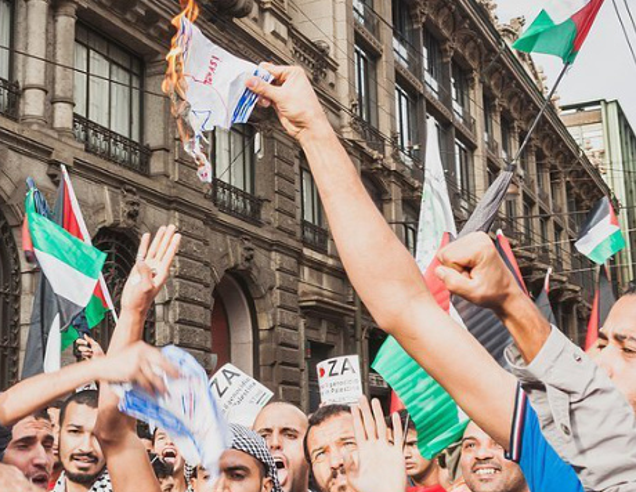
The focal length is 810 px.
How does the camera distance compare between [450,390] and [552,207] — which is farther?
[552,207]

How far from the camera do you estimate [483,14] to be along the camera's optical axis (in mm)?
31142

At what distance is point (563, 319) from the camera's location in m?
38.0

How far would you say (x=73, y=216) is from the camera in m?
7.89

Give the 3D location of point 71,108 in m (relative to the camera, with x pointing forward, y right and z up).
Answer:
(11.68, -3.56, 1.98)

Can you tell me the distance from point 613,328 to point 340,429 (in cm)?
206

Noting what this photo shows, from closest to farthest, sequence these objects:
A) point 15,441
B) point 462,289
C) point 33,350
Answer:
point 462,289 < point 15,441 < point 33,350

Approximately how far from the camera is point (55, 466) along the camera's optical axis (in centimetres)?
560

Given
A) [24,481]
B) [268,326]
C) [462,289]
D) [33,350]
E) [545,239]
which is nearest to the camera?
[462,289]

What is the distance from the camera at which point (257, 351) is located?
15.7 m

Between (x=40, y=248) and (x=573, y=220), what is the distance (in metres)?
39.6

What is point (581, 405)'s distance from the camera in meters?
1.80

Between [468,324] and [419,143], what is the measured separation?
68.6 feet

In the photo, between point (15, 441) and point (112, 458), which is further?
point (15, 441)

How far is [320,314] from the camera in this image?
691 inches

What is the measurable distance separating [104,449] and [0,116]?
871 cm

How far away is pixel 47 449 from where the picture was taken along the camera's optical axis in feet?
13.7

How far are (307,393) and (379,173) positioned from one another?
6.85 m

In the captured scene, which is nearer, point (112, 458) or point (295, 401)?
point (112, 458)

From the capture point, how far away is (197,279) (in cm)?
1357

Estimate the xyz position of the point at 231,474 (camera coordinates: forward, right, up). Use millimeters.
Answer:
(3073, -329, -873)

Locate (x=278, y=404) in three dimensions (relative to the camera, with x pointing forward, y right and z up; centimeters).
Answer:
(508, -25, -100)

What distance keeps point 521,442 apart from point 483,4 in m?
34.1
